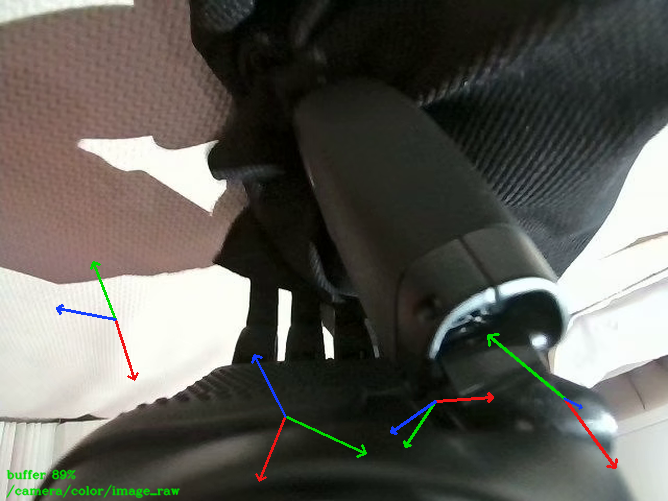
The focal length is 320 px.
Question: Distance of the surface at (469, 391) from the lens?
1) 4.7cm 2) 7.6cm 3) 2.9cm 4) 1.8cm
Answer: 1

